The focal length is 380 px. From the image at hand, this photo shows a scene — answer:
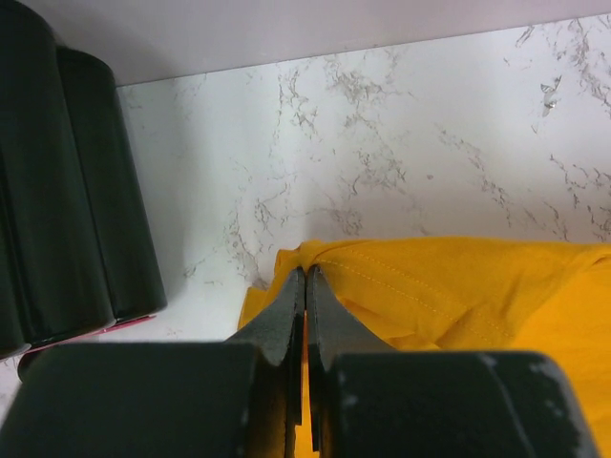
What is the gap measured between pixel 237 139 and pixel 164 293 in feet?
0.42

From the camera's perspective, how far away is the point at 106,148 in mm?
257

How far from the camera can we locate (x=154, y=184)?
0.30 meters

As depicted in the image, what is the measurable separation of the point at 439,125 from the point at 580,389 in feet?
0.63

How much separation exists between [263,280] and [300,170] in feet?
0.29

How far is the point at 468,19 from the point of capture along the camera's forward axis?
0.844 ft

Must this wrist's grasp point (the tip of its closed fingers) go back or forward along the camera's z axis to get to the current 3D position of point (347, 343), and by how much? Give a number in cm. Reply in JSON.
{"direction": "back", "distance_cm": 7.3}

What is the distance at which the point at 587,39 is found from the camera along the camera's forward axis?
0.26 meters

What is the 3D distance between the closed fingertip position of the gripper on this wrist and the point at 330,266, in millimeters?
14

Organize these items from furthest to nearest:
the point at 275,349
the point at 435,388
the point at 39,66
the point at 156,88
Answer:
the point at 156,88 → the point at 39,66 → the point at 275,349 → the point at 435,388

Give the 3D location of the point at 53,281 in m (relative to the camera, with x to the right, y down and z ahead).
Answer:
(-0.132, 0.026, 0.190)

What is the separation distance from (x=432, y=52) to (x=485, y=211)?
4.86 inches

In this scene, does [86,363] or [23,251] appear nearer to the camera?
[86,363]

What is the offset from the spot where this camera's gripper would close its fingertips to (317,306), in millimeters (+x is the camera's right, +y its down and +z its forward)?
(3, 2, -49)

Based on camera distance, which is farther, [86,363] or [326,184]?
[326,184]

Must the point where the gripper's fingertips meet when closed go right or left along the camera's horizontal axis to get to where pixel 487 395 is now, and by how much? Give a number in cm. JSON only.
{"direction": "right", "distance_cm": 1.6}

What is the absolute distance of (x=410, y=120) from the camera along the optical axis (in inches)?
10.85

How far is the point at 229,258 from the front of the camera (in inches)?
11.39

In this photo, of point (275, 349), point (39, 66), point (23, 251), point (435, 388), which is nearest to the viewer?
point (435, 388)

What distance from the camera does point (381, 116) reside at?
27.9cm

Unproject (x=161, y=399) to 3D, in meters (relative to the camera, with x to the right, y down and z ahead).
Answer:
(-0.012, 0.014, 0.031)

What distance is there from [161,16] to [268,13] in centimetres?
6.7

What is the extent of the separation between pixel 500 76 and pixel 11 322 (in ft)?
1.06

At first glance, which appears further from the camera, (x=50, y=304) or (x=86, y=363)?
(x=50, y=304)

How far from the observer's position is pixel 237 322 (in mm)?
286

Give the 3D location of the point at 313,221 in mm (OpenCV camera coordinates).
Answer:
(2, -6, 282)

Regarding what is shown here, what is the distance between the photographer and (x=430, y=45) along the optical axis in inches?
10.88
